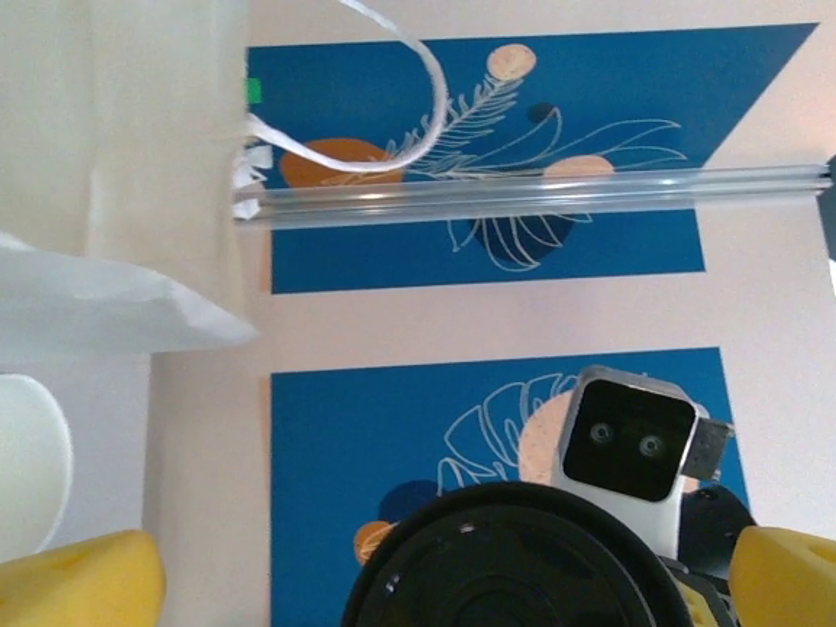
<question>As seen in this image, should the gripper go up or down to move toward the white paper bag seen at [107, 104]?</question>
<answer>Up</answer>
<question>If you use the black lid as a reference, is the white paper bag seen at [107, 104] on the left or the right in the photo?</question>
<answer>Left</answer>
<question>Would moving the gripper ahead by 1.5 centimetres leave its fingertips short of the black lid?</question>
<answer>Yep</answer>
